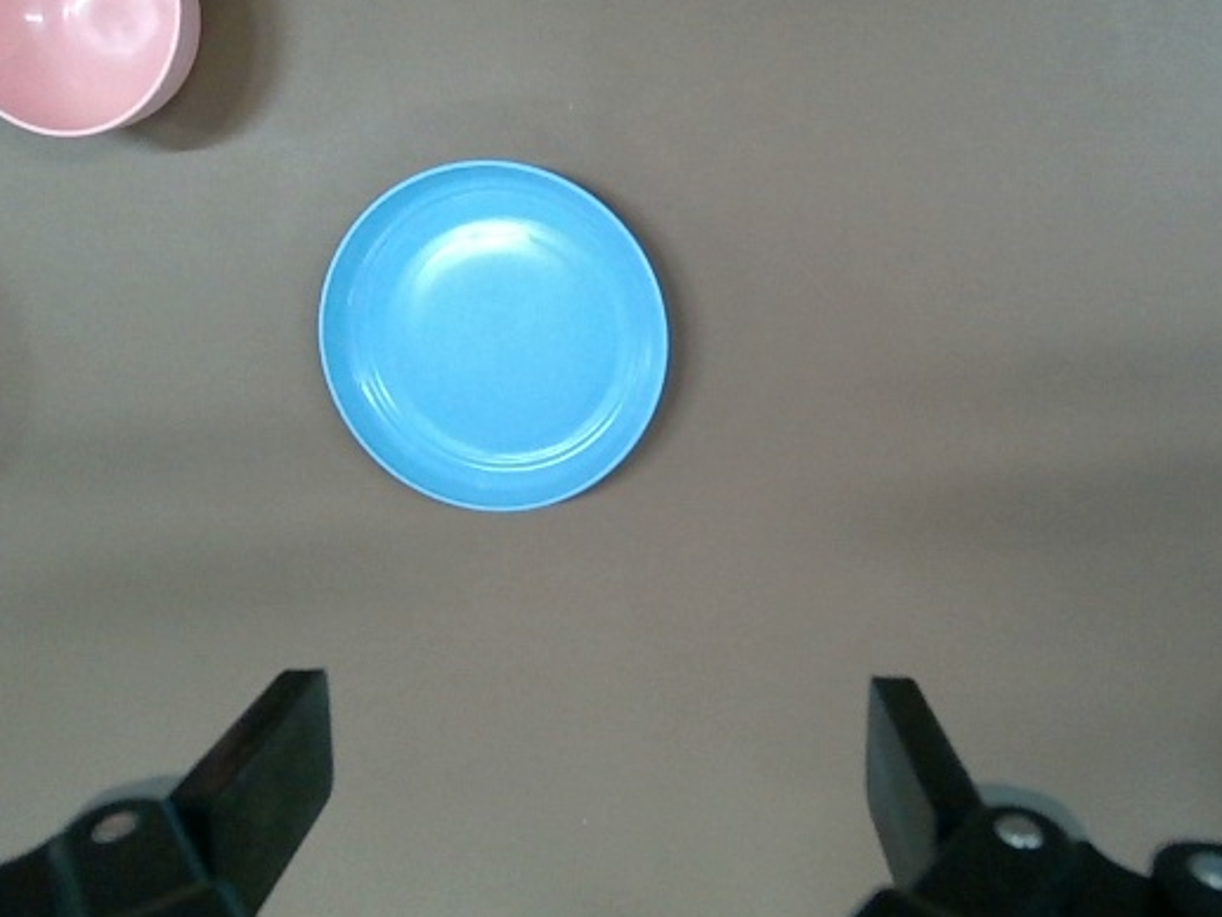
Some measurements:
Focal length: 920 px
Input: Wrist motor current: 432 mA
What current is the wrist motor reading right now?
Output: 432 mA
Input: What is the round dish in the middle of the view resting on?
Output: It is resting on a plain grey-brown surface.
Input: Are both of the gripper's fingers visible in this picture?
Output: Yes, both are visible.
Input: Quick one: is the blue plate at pixel (x=497, y=332) under 10 inches wide? Reply YES or NO.
Output: YES
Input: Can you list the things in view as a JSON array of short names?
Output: ["blue plate", "pink bowl", "left gripper finger", "right gripper finger", "grey-brown surface"]
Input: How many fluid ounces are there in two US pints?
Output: 32 US fluid ounces
